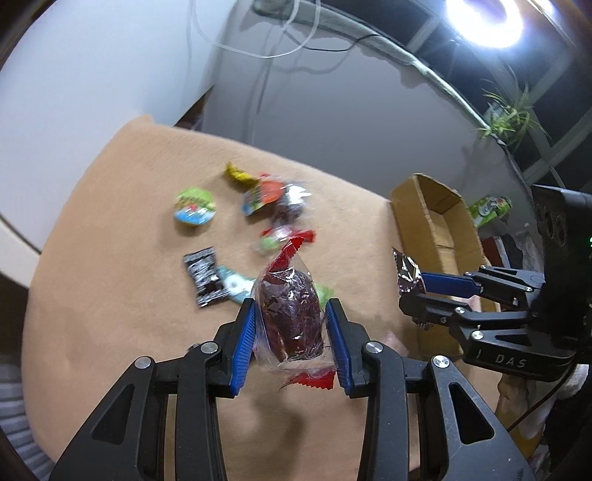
[request] Please tell me whether the surface at <150, 91> or the tan cloth located at <110, 259> is farther from the camera.
[reply] The surface at <150, 91>
[request] What distance separates the surface at <306, 59> from the camera?
[reply] ~448 millimeters
[request] What's the camera depth reading for the surface at <422, 71>?
[reply] ~388 millimeters
[request] how far away is the surface at <368, 353> from the camera in this shot
[reply] ~74 millimeters
[request] What's the depth of the surface at <172, 246> in this frame?
[reply] ~192 millimeters
[request] What's the depth to the surface at <247, 99>?
[reply] ~576 millimeters
[request] Does the gap between the lens and the surface at <375, 69> exceed 700 millimeters? Return a boolean.
[reply] False
